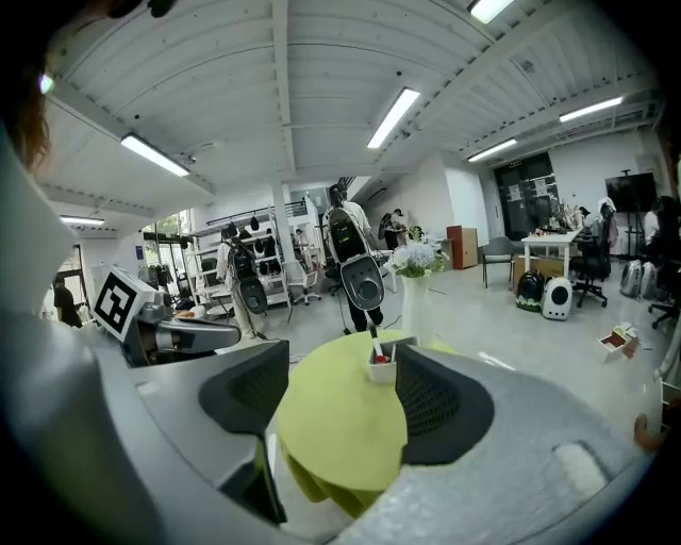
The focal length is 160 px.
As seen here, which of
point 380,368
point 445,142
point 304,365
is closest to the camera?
point 380,368

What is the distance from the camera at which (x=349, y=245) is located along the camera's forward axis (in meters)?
1.357

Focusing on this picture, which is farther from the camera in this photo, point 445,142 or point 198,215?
point 198,215

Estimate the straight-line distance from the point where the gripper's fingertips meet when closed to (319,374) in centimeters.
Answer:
39.1

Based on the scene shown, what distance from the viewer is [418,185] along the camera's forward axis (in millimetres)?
3774

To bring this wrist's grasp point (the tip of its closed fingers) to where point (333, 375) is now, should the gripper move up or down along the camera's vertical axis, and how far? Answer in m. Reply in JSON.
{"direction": "down", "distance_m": 0.241}

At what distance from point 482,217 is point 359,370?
484.8cm

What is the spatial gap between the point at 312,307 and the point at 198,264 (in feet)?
8.792

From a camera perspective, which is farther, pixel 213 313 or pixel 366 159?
pixel 366 159

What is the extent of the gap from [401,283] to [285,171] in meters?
3.422

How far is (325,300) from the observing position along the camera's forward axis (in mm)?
2998

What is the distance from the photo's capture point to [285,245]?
3.357 meters

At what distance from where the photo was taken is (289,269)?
9.830ft

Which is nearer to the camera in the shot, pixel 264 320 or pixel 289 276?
pixel 264 320

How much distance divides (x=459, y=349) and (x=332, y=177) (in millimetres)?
3752

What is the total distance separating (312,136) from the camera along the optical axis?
2.198 meters

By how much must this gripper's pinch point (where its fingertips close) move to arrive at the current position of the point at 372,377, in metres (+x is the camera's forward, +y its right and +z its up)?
(0.240, 0.084, -0.214)

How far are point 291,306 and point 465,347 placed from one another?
2763 mm

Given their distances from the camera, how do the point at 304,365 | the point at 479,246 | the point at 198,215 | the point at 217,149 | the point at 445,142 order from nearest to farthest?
the point at 304,365, the point at 217,149, the point at 445,142, the point at 479,246, the point at 198,215

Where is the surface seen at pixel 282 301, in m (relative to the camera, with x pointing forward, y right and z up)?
(2.936, -1.128, -0.636)

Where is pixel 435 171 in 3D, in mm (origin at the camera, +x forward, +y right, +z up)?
(3160, 2224, 2285)

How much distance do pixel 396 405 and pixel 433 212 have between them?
4260mm

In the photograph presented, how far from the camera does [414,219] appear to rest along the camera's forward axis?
4.218 meters

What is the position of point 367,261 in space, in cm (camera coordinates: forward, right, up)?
(128.8, 21.0, 5.8)

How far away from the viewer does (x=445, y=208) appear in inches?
126.14

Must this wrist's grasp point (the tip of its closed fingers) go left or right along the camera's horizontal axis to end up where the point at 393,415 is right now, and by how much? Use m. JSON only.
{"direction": "right", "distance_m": 0.110}

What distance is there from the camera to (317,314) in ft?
7.918
